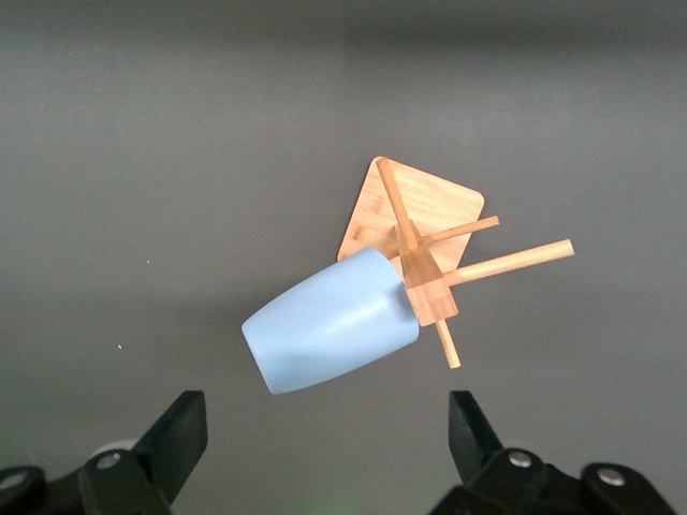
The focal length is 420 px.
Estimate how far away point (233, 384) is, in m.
0.65
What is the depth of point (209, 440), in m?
0.67
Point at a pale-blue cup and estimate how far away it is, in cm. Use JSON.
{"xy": [347, 317], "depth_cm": 26.7}
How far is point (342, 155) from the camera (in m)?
0.57
